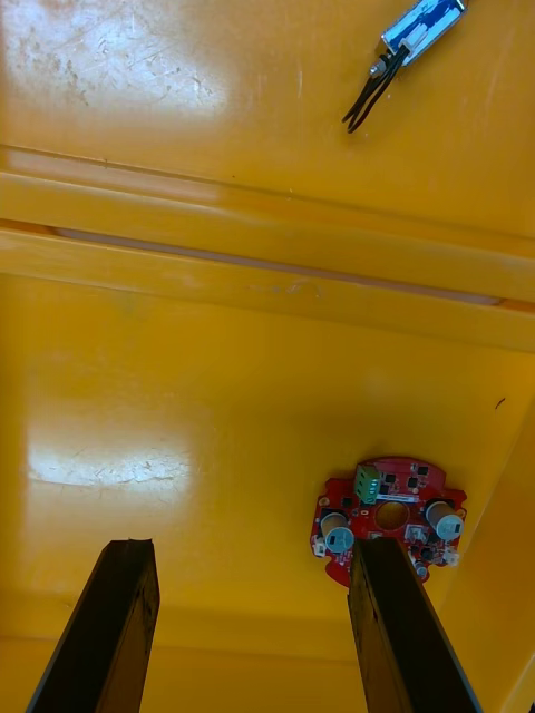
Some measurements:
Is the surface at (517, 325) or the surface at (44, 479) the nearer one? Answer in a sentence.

Looking at the surface at (517, 325) and the surface at (44, 479), the camera sits closer to the surface at (517, 325).

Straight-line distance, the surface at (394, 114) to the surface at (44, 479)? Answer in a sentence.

A straight line from the surface at (394, 114) to the surface at (44, 479) would be 26.1 cm long.

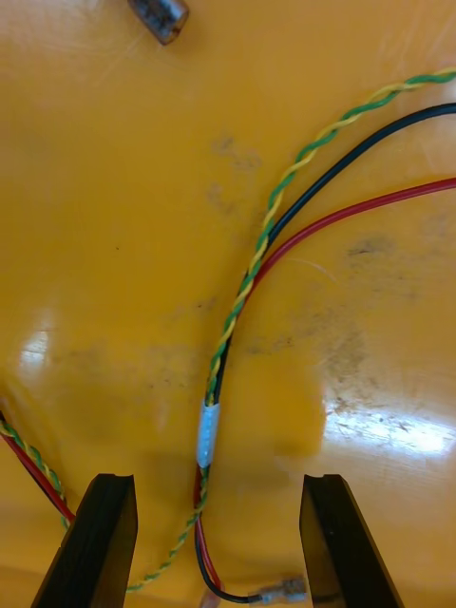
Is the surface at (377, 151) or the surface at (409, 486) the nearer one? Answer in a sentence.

Looking at the surface at (377, 151) and the surface at (409, 486), the camera sits closer to the surface at (377, 151).

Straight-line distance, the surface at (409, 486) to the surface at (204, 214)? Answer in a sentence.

A straight line from the surface at (409, 486) to the surface at (204, 214) would be 10.3 cm long.

